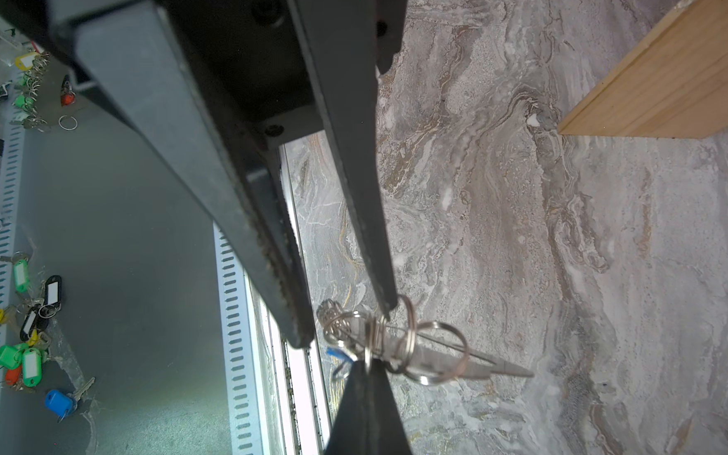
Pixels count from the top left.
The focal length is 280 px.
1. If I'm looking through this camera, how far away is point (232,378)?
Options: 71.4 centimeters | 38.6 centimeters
38.6 centimeters
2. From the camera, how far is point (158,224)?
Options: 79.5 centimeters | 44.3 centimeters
44.3 centimeters
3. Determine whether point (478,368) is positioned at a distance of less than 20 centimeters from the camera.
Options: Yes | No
No
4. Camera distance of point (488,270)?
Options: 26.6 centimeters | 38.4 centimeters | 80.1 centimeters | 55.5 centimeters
38.4 centimeters
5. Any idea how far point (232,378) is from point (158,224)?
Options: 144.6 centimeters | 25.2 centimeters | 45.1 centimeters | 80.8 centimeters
25.2 centimeters
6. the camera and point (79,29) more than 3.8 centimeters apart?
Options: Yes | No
Yes
